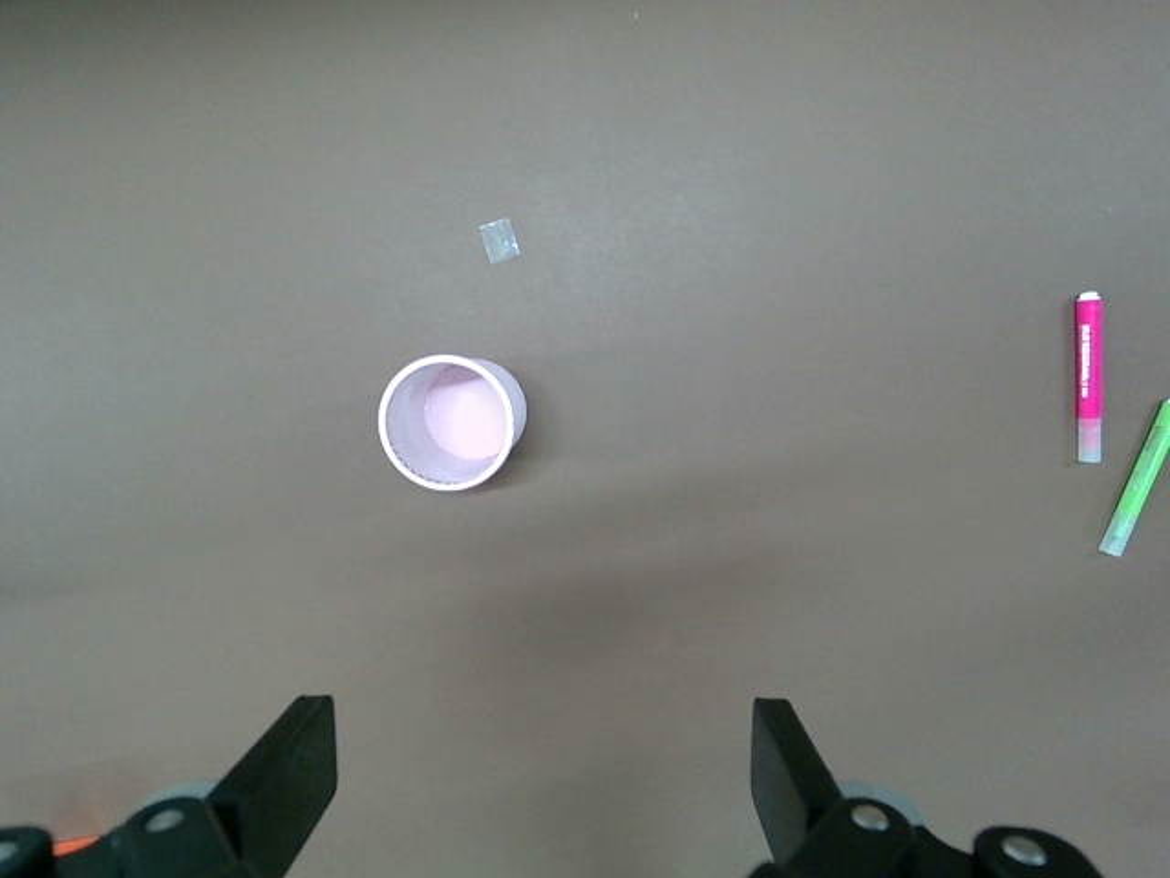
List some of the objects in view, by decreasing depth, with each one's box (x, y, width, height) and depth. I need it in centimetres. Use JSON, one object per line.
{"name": "white cup", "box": [378, 355, 148, 137], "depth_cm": 55.6}
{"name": "clear tape piece", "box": [479, 218, 40, 45], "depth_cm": 54.2}
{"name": "pink marker", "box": [1075, 291, 29, 172], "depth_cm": 53.6}

